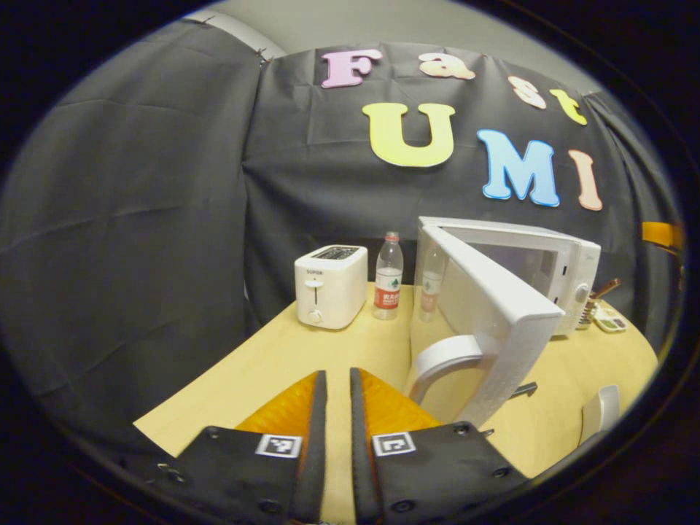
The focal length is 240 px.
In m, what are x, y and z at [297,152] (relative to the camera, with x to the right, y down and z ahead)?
(-0.193, -0.475, 0.773)

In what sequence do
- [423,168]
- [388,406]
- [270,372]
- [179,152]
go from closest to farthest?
[388,406] < [270,372] < [179,152] < [423,168]

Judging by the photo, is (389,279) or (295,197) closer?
(389,279)

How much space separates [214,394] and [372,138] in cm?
94.1

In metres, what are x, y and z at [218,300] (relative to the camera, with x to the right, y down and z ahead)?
(-0.476, 0.154, 0.740)

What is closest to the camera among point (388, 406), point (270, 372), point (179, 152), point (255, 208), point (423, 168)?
point (388, 406)

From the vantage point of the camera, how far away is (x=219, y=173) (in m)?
0.687

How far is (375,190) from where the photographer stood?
77.9cm

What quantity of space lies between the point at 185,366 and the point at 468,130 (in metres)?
1.424

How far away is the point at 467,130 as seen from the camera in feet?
2.190

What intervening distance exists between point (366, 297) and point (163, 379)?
779 millimetres

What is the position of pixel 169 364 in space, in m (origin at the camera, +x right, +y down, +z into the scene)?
(-0.599, 0.386, 0.533)

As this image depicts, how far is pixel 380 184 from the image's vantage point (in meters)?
0.772

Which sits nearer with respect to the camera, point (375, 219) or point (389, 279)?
point (389, 279)

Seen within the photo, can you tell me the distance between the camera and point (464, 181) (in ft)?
2.385

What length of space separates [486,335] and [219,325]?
87.9 cm

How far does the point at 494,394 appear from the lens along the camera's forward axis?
3.84 inches

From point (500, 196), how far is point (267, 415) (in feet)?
3.125

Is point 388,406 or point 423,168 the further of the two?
point 423,168

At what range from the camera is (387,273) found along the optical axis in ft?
1.898

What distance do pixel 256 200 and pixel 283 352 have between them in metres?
0.667

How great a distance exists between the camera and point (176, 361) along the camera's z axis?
1.843 ft

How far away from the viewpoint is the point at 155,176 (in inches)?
18.24
